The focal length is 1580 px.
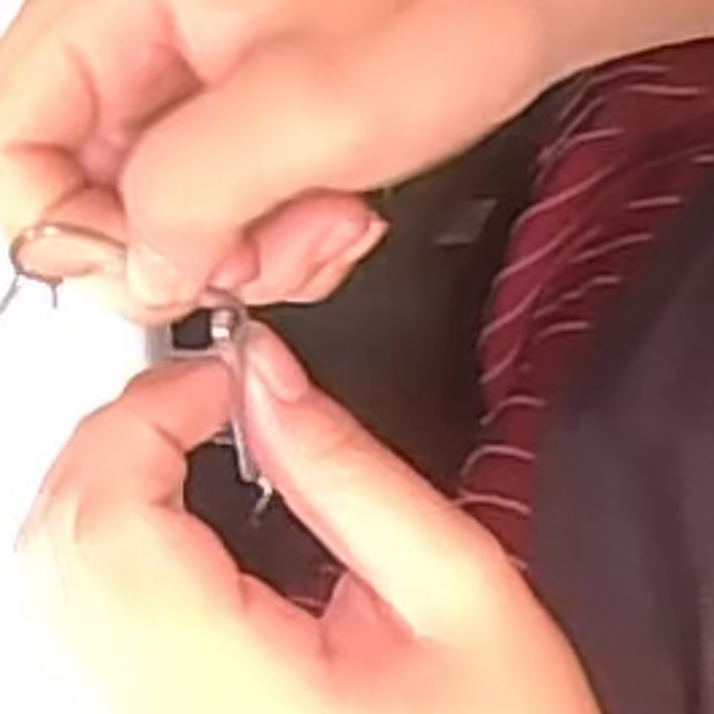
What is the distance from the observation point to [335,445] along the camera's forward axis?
259 mm

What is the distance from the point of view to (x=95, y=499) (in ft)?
0.782

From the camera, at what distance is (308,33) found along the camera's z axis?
22.3 centimetres

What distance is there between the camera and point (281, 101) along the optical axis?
0.218 m

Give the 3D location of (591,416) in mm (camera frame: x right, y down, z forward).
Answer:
(47, 11, 324)

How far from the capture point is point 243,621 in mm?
236

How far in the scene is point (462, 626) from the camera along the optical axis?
0.252m

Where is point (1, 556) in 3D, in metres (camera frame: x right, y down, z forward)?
(-0.090, 0.050, 0.403)

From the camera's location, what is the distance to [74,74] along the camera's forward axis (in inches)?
9.20

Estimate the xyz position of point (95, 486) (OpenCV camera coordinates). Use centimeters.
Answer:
(-3.9, 1.9, 23.9)

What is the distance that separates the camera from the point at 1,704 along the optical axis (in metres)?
0.402

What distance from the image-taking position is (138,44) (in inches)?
9.31
